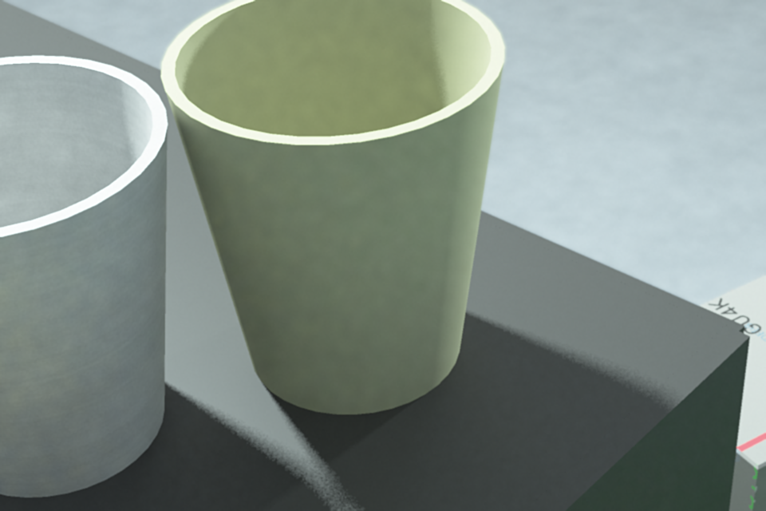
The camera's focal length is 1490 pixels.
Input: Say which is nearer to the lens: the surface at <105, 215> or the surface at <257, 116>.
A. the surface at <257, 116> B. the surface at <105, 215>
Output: B
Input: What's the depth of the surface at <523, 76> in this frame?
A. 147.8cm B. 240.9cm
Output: B
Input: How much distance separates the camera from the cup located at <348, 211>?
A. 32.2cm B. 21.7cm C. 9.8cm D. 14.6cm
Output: A
